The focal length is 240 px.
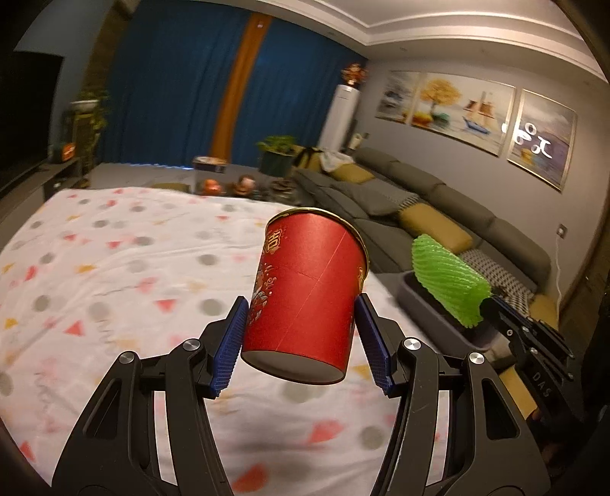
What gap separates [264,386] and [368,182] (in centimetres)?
238.2

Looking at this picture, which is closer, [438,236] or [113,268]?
[113,268]

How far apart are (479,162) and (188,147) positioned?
10.994 ft

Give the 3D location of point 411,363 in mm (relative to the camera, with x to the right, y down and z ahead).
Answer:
(37, 41, 66)

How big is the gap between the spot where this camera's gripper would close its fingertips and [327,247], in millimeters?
38

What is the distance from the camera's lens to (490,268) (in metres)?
1.165

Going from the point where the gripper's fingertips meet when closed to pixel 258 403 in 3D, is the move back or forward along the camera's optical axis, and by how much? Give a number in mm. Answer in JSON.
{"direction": "forward", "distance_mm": 53}

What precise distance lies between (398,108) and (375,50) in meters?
1.088

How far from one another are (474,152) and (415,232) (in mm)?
1049

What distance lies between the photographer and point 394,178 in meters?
2.304

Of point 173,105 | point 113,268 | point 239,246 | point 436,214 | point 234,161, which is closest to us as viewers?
point 113,268

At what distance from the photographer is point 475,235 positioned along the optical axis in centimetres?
152.0

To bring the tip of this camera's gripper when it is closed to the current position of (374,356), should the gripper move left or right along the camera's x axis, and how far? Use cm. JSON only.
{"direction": "right", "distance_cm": 2.8}

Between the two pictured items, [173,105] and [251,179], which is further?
[173,105]

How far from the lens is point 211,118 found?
2.557m

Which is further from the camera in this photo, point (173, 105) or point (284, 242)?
point (173, 105)

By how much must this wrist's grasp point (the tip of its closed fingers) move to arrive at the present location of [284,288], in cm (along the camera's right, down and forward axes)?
(-0.8, -1.5, -3.2)

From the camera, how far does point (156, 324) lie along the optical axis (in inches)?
8.52

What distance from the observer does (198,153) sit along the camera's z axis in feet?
8.956

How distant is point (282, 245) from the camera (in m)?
0.116

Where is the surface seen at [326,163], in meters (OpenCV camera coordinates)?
(0.280, -0.942, 2.658)

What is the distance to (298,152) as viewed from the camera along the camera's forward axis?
2.693 meters

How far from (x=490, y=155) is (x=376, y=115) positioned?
175.9 centimetres

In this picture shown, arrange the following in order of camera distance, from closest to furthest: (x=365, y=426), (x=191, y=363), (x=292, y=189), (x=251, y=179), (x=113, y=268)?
(x=191, y=363)
(x=365, y=426)
(x=113, y=268)
(x=292, y=189)
(x=251, y=179)

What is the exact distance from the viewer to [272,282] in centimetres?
10.3

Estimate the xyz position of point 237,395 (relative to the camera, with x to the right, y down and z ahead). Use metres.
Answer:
(-0.064, 0.148, 0.184)

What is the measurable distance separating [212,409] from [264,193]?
1.027 metres
